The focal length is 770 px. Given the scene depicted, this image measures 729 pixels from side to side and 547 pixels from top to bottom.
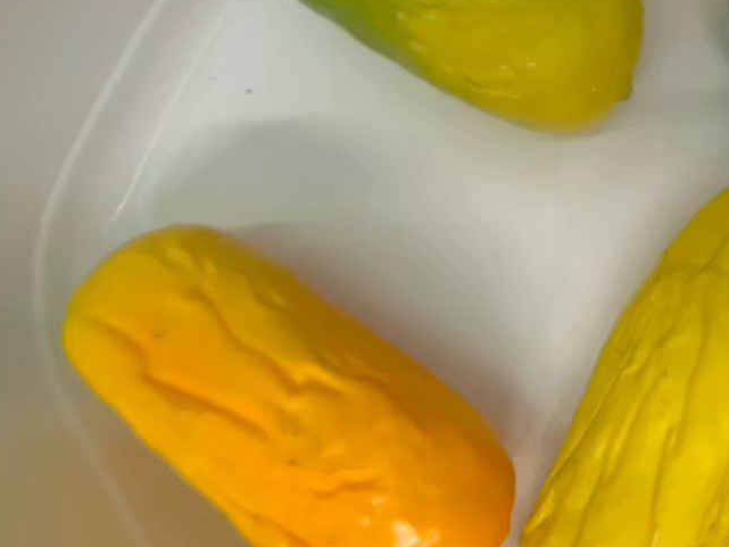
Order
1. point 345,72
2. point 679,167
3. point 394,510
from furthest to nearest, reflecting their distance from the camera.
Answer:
point 345,72 → point 679,167 → point 394,510

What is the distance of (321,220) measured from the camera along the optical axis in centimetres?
22.8

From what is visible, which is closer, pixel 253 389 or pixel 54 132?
pixel 253 389

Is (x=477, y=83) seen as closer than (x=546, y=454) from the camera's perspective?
Yes

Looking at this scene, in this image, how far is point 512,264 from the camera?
20.8 cm

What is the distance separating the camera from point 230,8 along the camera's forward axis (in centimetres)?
24.1

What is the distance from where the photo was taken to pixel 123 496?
21.5cm

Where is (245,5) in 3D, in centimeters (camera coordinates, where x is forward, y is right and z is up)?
(23.9, -3.1, 7.2)

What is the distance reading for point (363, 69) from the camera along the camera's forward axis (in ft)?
0.74

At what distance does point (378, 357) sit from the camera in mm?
184

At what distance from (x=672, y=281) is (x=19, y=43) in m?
0.17

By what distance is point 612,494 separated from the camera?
0.530ft

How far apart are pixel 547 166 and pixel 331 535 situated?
10.4 cm

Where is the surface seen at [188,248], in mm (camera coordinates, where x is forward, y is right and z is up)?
(196, -38, 5)

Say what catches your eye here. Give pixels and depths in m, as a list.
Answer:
- mangoes (680,416): 0.154 m

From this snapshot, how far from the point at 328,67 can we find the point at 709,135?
10.9 cm

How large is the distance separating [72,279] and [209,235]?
65 millimetres

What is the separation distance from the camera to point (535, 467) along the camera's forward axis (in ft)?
0.66
